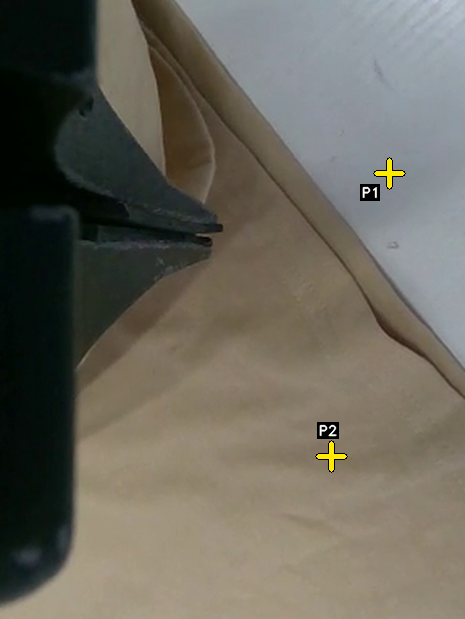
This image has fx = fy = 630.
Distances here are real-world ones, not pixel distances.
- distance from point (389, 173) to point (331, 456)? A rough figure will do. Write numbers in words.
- Eleven centimetres
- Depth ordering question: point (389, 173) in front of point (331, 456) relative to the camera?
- Yes
